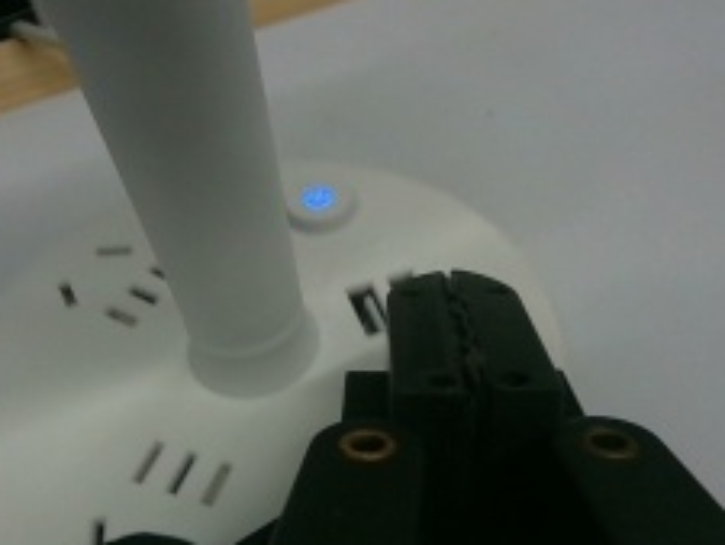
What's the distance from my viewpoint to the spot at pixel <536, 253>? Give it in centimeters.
18.4 cm.
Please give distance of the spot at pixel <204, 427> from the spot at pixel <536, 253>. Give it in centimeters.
Around 10.2 cm.
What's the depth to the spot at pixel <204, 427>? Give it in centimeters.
11.9 cm, roughly.
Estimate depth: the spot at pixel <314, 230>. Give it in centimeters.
About 15.0 cm.
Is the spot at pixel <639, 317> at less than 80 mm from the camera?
no
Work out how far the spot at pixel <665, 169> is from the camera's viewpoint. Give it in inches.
8.0 in or so.
